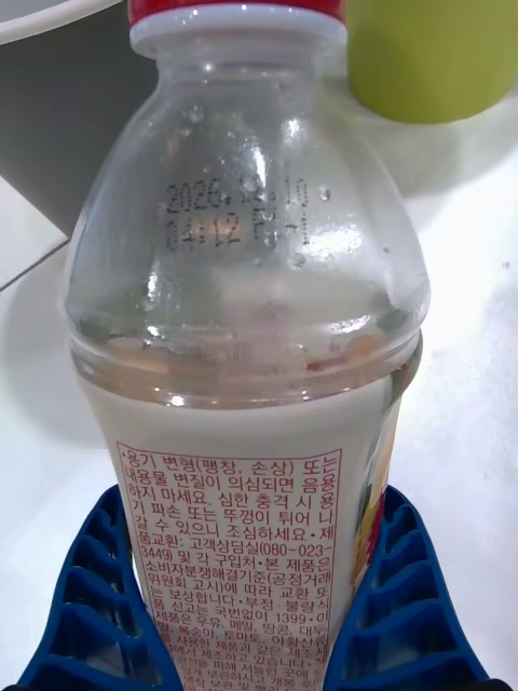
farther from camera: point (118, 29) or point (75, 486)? Point (75, 486)
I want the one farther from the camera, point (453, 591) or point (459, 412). Point (459, 412)
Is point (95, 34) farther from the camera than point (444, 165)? No
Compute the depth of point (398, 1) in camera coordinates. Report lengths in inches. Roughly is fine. Around 12 in
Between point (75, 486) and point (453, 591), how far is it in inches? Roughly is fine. Around 10 in
